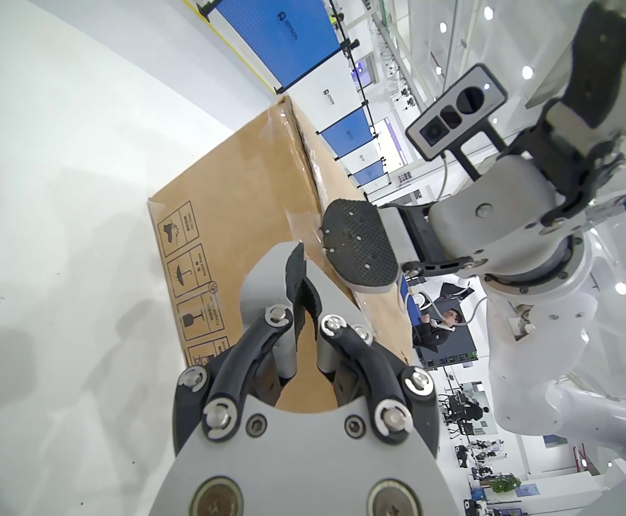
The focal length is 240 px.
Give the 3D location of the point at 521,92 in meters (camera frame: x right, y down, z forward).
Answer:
(4.360, -3.458, 4.251)

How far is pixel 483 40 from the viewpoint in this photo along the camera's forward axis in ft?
14.060

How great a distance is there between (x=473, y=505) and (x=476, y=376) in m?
2.718

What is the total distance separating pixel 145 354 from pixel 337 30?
4074 mm

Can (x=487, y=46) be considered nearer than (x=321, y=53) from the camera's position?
No

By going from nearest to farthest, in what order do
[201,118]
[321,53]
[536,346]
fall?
[536,346] → [201,118] → [321,53]

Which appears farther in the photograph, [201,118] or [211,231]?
[201,118]

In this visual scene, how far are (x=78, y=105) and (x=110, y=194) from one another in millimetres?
86

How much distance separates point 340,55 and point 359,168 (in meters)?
3.162

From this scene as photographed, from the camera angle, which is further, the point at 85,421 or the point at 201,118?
the point at 201,118

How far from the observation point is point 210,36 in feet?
6.797

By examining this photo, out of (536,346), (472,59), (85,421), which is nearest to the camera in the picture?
(85,421)

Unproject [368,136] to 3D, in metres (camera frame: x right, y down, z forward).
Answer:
(1.363, -2.736, 4.932)

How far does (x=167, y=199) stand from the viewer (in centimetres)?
20.7

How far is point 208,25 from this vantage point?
83.77 inches

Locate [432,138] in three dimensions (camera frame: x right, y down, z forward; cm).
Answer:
(10.0, -9.8, 17.9)

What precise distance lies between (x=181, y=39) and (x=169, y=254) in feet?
7.685

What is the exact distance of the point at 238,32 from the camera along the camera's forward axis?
7.917 ft

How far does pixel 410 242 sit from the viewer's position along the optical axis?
0.144 meters

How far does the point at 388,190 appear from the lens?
6307mm

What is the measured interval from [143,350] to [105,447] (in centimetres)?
6.1

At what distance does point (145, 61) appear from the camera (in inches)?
48.30

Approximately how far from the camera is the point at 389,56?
5572mm
